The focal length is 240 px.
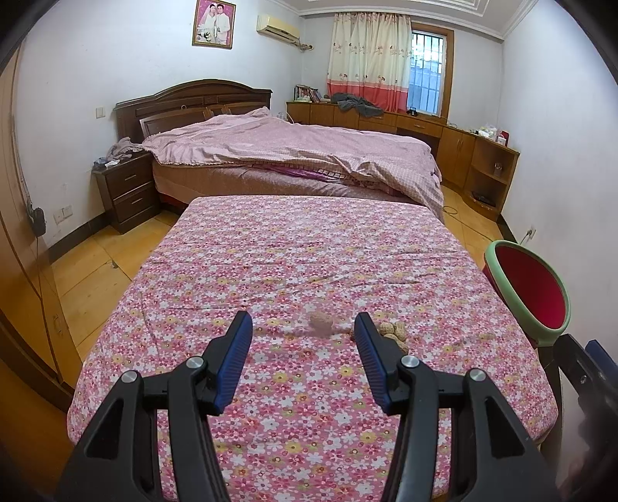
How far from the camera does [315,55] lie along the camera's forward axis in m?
2.818

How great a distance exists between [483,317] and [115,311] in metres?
0.500

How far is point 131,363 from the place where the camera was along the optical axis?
184mm

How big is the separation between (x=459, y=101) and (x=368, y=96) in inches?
52.70

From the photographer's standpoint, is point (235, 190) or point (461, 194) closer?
point (235, 190)

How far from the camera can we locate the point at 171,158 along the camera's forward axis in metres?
1.343

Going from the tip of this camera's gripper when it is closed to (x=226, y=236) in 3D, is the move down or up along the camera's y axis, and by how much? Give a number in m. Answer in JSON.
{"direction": "up", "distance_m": 0.066}

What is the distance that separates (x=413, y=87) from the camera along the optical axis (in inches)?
102.03

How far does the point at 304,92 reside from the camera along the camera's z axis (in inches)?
123.77

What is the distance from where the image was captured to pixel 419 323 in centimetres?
25.4

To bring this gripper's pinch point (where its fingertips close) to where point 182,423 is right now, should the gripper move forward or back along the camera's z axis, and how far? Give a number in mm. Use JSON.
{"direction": "back", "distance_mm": 83}

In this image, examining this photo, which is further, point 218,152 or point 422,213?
point 218,152

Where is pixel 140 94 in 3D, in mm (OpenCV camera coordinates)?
(-1405, -1367, 1300)

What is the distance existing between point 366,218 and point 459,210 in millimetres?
2179

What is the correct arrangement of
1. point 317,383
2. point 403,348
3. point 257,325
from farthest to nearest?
point 257,325 > point 403,348 > point 317,383

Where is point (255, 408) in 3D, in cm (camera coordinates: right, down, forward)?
(-4.4, 13.4, 17.3)

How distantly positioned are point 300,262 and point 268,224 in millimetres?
126

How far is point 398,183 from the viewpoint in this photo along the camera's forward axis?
0.814 metres

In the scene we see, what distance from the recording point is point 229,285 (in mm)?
296

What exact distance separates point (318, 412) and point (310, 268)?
19.5cm

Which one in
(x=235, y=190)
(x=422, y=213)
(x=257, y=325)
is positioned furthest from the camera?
(x=235, y=190)

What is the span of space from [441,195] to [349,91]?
3.030 metres

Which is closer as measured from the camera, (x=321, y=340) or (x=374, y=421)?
(x=374, y=421)

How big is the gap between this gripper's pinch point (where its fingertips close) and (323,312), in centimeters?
14.1

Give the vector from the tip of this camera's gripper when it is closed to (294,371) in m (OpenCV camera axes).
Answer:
(-0.011, 0.075, 0.075)

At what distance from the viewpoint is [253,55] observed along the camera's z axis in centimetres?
215.5

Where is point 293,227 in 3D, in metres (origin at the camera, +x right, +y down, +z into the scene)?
(-0.022, -0.050, 0.422)
